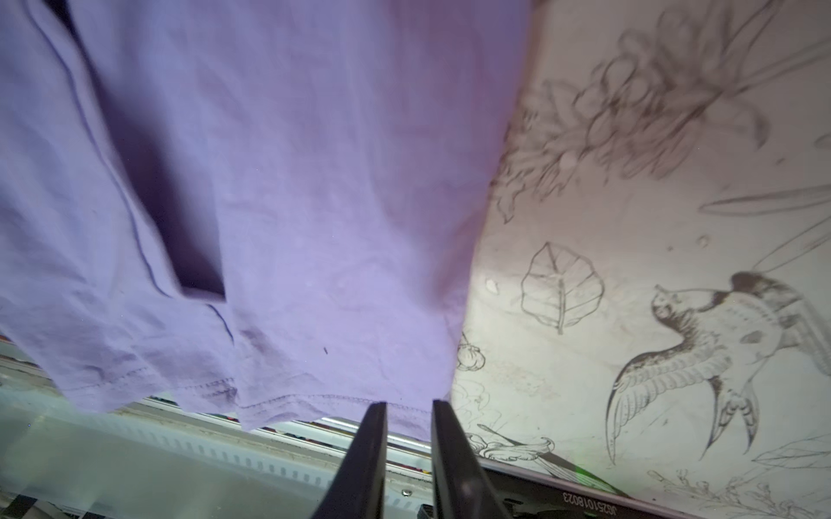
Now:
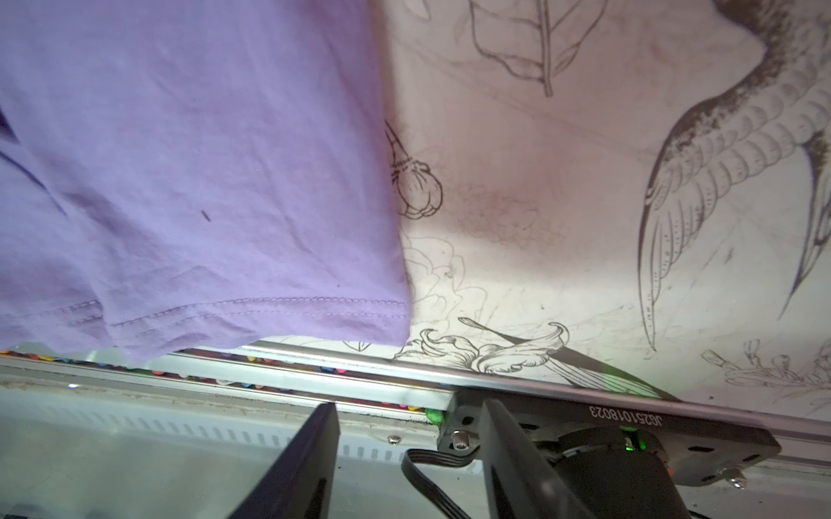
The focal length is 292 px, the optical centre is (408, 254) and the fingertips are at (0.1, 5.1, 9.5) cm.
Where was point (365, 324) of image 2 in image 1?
[413, 424]
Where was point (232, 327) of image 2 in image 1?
[316, 410]
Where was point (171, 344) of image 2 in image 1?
[272, 419]
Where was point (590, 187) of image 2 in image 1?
[579, 376]
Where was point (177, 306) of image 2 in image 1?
[283, 395]
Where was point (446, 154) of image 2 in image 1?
[492, 346]
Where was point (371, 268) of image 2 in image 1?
[426, 393]
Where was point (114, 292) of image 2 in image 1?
[250, 388]
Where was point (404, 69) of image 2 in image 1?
[477, 308]
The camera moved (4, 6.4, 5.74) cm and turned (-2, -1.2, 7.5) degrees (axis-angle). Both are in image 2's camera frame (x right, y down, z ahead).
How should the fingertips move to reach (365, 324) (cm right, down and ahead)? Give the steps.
Match in image 1: (413, 424)
Lens distortion: small, but non-square pixels can throw off triangulation
Estimated depth ≈ 13.5 cm
Right of the camera ≈ -2.0 cm
Down from the camera ≈ 3.0 cm
From the fingertips = (right, down, depth) - fingertips = (-2.0, 3.0, 13.5) - (0.1, 5.1, 9.5) = (-2.1, -2.1, 4.0) cm
Is that point where the fingertips would close? no
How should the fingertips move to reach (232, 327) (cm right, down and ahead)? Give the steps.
Match in image 1: (316, 410)
Lens distortion: small
Without the rotation = (316, 410) rotated by (2, 1.2, -7.5) degrees = (344, 406)
Shift in x = 344 - 232 = 112 px
Pixels from centre = 344 - 408 = -64 px
Depth = (focal length * move right - pixels from centre * move ahead) / shift = (292 * 4 - (-64) * 5.74) / 112 = (1168 - (-367.36)) / 112 = 1535.36 / 112 = 13.7 cm
Right of the camera ≈ -8.3 cm
Down from the camera ≈ 3.2 cm
From the fingertips = (right, down, depth) - fingertips = (-8.3, 3.2, 13.7) - (0.1, 5.1, 9.5) = (-8.4, -1.9, 4.2) cm
Is that point where the fingertips would close? no
